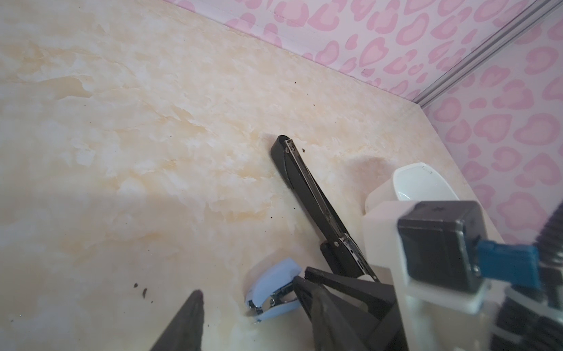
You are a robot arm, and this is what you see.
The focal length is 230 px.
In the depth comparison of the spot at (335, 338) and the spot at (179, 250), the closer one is the spot at (335, 338).
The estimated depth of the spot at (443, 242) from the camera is 10.6 cm.
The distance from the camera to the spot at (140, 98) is 24.7 cm.
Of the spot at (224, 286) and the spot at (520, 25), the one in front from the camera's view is the spot at (224, 286).
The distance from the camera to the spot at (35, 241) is 14.8 cm.
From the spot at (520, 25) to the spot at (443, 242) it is 81.4 cm.
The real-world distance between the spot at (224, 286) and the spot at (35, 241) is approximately 14.8 cm.
